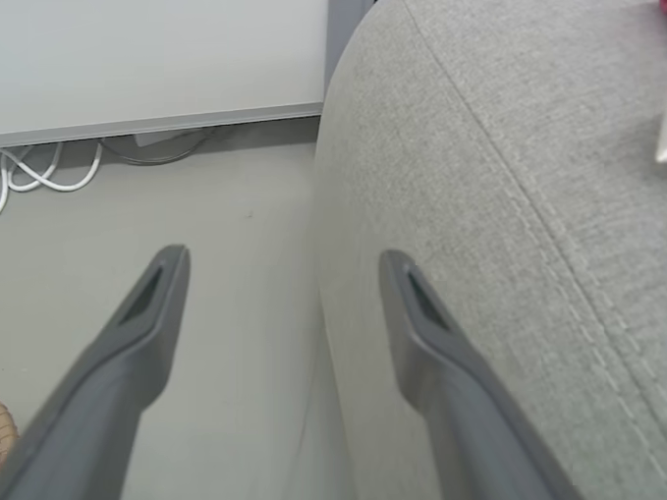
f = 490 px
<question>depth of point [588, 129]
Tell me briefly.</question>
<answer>0.165 m, roughly.</answer>
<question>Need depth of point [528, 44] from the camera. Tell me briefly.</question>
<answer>Roughly 0.202 m from the viewpoint.</answer>
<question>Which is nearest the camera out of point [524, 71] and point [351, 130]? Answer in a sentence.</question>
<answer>Point [524, 71] sits closer.</answer>
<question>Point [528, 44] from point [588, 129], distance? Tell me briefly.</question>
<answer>Just about 0.058 m.</answer>
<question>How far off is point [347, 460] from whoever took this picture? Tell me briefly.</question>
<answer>About 0.425 m from the camera.</answer>
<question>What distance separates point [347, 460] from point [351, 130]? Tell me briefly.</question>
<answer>Roughly 0.295 m in a straight line.</answer>
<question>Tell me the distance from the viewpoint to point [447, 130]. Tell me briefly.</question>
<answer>0.198 m from the camera.</answer>
